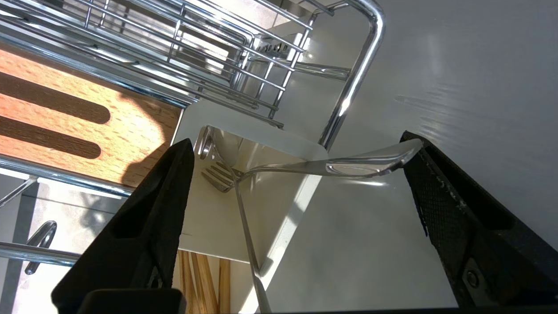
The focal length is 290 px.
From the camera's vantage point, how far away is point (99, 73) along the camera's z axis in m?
0.158

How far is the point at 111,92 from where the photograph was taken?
162mm

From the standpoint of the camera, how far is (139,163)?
0.180 meters

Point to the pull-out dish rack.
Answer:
(259, 42)

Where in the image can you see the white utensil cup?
(206, 220)

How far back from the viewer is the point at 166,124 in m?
0.176

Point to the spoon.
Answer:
(244, 228)

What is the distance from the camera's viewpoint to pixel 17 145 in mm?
160

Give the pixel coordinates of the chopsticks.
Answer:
(201,281)

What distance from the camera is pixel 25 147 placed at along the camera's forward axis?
0.530ft

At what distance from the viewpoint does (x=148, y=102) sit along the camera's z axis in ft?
0.555

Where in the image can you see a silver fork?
(348, 166)

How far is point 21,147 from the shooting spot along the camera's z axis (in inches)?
6.35
